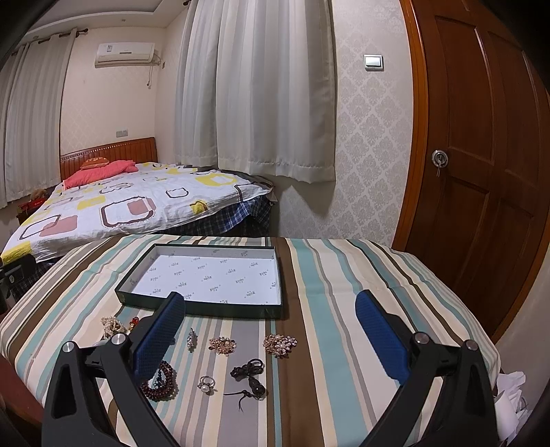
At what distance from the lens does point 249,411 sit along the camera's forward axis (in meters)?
0.193

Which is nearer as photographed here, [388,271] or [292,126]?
[388,271]

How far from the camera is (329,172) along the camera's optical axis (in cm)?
91.3

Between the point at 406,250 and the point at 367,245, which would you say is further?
the point at 406,250

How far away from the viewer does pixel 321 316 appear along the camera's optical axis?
1.159ft

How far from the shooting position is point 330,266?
1.638 feet

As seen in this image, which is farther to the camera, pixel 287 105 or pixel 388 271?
pixel 287 105

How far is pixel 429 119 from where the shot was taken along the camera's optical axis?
52.5 centimetres

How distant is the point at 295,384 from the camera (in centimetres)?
23.1

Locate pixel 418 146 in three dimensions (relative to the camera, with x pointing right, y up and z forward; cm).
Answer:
(58.3, 34.2, 60.4)

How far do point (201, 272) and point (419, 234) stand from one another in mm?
825

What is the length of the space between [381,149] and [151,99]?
2934mm

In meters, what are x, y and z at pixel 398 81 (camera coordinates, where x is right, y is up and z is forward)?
(0.534, 0.629, 0.555)

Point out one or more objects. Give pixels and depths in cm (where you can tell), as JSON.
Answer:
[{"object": "dark shallow box", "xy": [132, 285], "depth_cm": 38.9}, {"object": "black cord pendant", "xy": [249, 372]}, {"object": "silver pin", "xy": [191, 339], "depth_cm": 28.9}, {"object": "wooden door", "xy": [481, 172]}, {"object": "pearl ring", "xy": [207, 384]}]

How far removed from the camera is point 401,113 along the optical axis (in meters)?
0.614

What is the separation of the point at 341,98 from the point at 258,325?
37.48 inches

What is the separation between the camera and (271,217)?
1.304 metres

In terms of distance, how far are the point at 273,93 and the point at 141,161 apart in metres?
2.222
